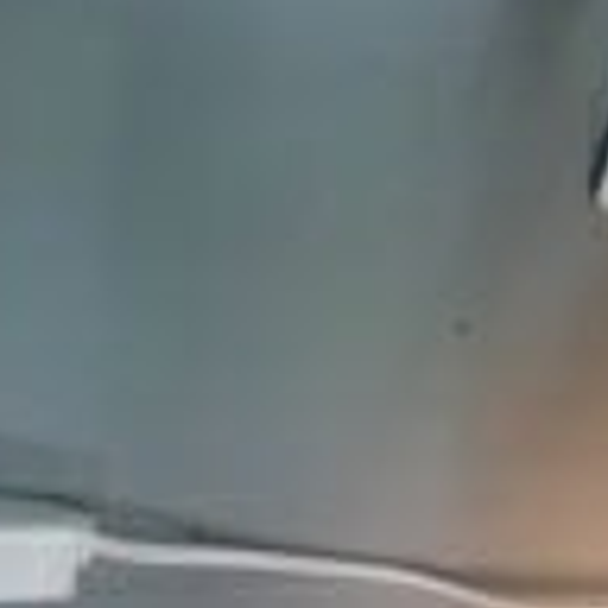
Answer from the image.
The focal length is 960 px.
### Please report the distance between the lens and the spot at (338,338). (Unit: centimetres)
32.2 cm

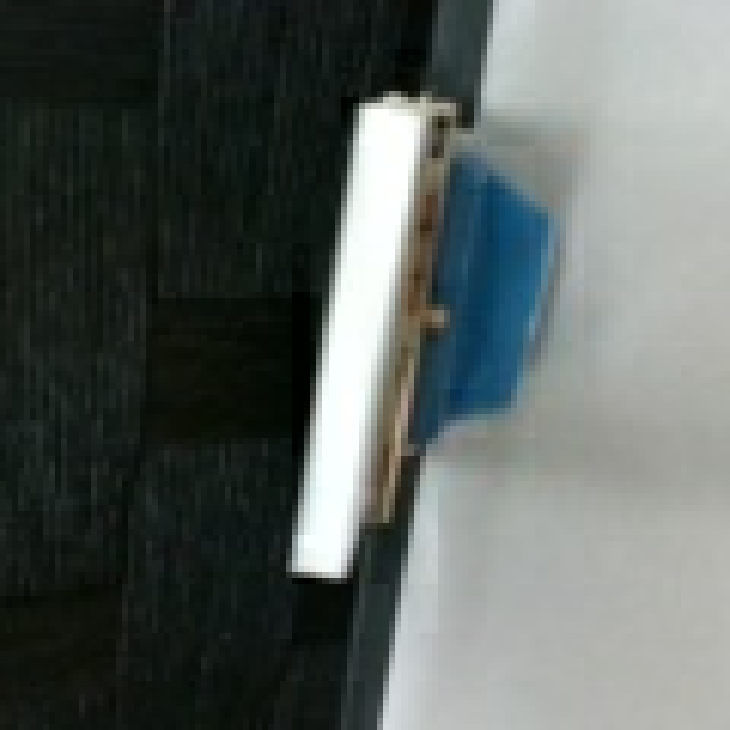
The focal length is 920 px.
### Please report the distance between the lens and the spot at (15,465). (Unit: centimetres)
15.9 cm

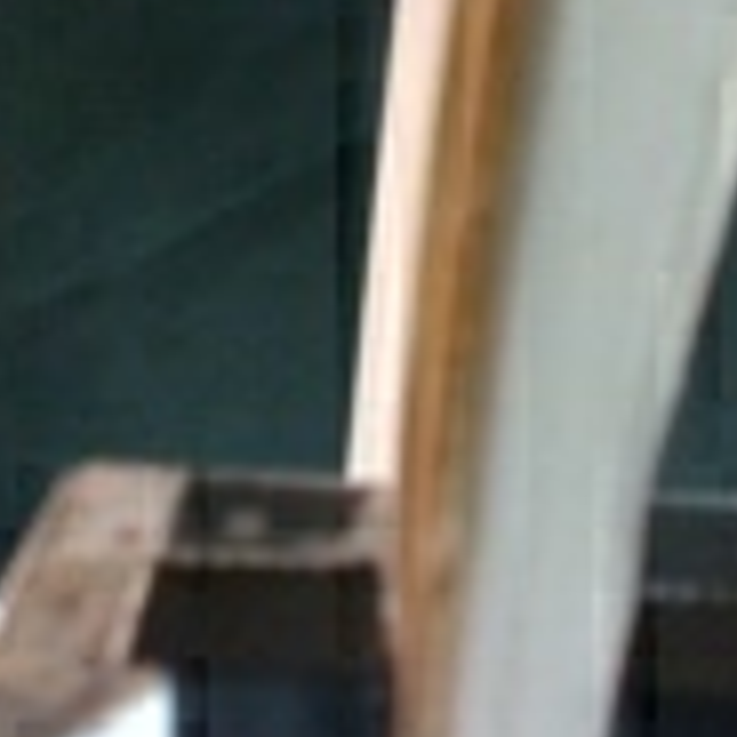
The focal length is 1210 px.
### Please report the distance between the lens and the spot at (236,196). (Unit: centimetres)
53.0 cm

